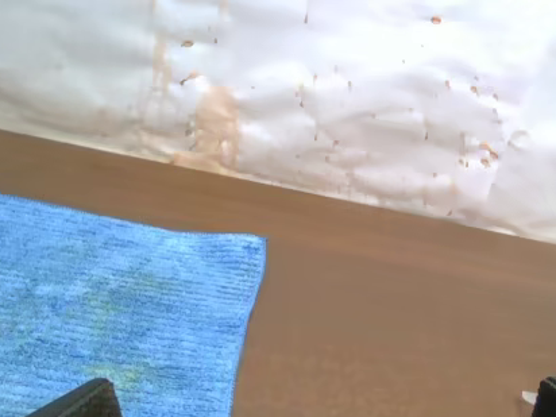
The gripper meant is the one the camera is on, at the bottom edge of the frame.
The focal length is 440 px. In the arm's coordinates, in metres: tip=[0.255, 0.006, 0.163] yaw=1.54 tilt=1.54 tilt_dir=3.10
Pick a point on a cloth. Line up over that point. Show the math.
Cloth: at (53, 296)
Going straight down, the gripper lands: below the picture
Offset right in the picture ~ -0.184 m
Offset up in the picture ~ 0.196 m
Picture right, in the arm's axes = (cos(yaw), sin(yaw)) = (cos(1.54), sin(1.54)) = (0.031, 1.000)
Picture up, in the arm's axes = (-sin(yaw), cos(yaw)) = (-1.000, 0.031)
Move = offset right * picture right + offset up * picture up = -0.184 * (0.031, 1.000) + 0.196 * (-1.000, 0.031) = (-0.202, -0.178) m
Goal = tip + move = (0.255, 0.006) + (-0.202, -0.178) = (0.053, -0.172) m
Length of the move = sqrt((-0.202)**2 + (-0.178)**2) = 0.269 m
Lined up already (within 0.02 m)? 0.269 >= 0.02, so no
